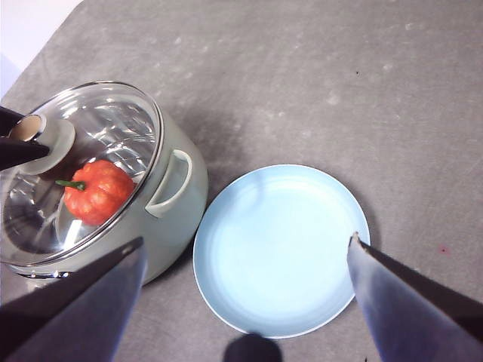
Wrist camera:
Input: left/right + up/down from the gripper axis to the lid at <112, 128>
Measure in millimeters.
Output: Left by 183 mm; down by 31 mm.
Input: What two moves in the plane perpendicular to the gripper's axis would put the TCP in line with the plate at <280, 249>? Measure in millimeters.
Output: Right by 39 mm; down by 145 mm.
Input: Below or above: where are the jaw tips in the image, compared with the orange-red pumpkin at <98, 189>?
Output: Below.
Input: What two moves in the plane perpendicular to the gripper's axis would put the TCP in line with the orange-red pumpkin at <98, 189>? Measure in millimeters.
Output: Left by 172 mm; down by 81 mm.
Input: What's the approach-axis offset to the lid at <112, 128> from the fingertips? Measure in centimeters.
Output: 34.6 cm.
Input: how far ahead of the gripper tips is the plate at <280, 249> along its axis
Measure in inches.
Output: 8.8 in.
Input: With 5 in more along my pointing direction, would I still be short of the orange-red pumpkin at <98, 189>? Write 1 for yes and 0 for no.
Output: 1
